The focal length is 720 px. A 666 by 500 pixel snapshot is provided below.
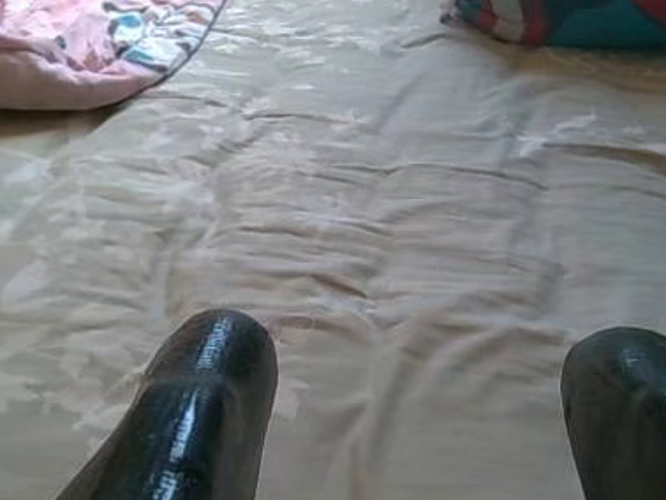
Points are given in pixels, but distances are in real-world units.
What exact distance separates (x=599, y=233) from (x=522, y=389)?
225mm

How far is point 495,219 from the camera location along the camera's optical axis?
1.986ft

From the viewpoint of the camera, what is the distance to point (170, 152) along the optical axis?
2.145 feet

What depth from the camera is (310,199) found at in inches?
23.88

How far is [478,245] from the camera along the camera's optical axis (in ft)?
1.87

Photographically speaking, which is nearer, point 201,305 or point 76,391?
point 76,391

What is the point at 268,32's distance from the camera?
0.91 meters

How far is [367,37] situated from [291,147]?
12.21 inches

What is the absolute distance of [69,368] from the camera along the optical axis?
0.42 meters

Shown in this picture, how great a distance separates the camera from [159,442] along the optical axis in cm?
6.6

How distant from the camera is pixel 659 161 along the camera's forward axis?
0.71 meters

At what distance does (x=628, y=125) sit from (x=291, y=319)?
1.630 feet

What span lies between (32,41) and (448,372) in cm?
49.1

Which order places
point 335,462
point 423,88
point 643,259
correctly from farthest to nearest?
1. point 423,88
2. point 643,259
3. point 335,462

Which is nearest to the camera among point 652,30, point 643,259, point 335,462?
point 335,462

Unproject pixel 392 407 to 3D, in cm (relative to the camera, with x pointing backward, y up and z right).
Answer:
(-41.4, -9.5, 3.5)

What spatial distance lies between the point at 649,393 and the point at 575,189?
0.62 meters

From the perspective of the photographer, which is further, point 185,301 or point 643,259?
point 643,259

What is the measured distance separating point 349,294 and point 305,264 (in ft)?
0.15

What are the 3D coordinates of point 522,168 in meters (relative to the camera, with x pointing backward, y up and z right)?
(-0.685, 0.078, 0.183)

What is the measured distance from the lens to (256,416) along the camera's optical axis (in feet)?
0.30

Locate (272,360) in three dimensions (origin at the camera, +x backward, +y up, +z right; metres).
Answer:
(-0.103, -0.016, -0.009)

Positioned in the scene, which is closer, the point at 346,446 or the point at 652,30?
the point at 346,446
